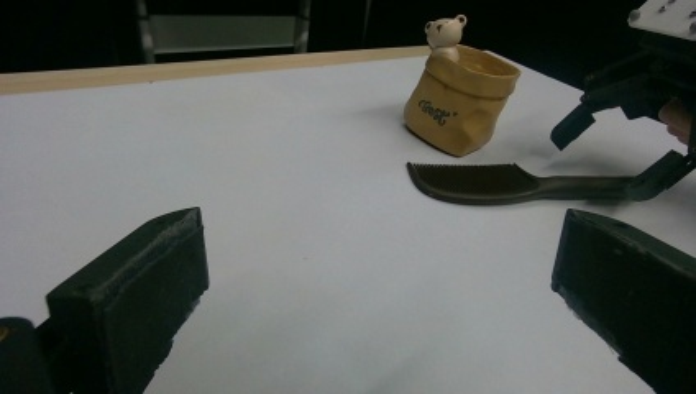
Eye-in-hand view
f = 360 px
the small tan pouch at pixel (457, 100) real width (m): 0.072
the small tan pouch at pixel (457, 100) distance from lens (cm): 29.6
